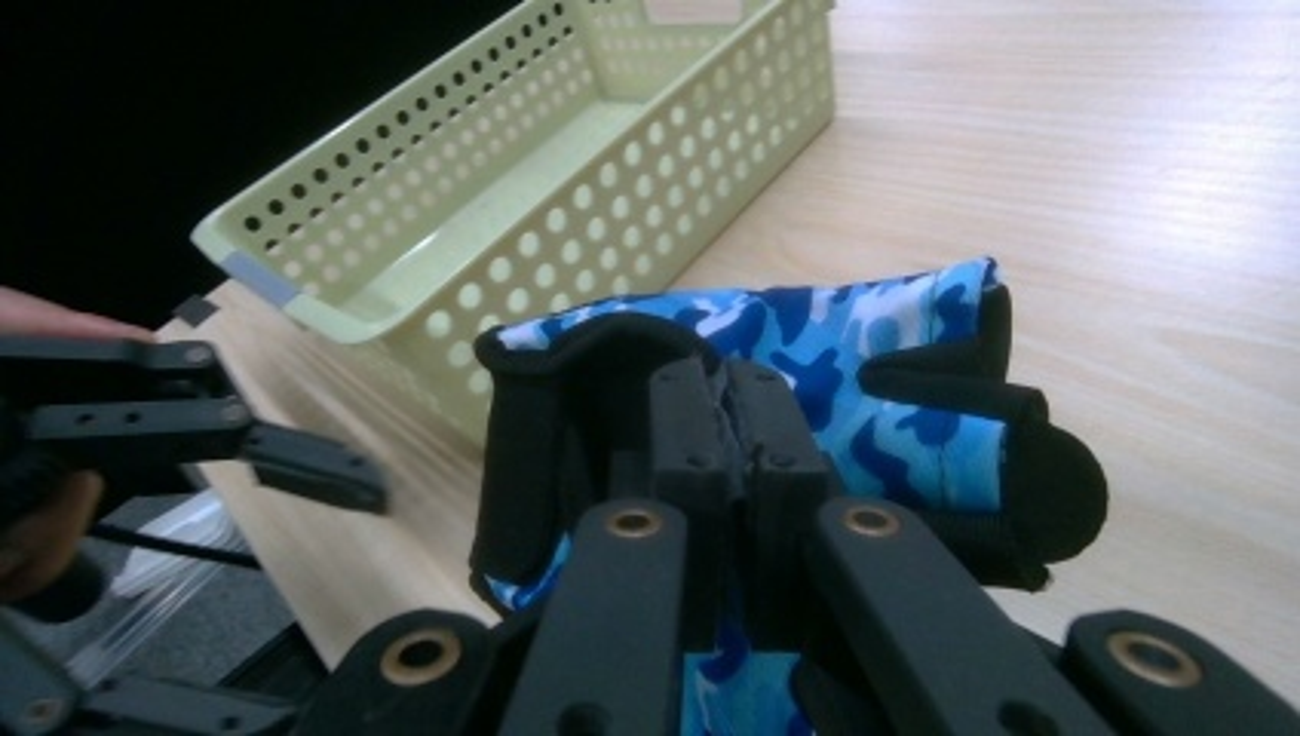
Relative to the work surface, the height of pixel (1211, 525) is 0.0 in.
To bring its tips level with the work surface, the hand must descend 4.4 in.
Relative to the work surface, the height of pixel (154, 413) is 4.2 in.
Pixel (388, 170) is 1.9 in above the work surface.
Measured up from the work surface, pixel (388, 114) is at 2.9 in.
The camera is 7.7 in above the work surface.
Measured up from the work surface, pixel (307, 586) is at 0.0 in.
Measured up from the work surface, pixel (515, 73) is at 2.0 in.
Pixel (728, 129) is 1.8 in above the work surface.
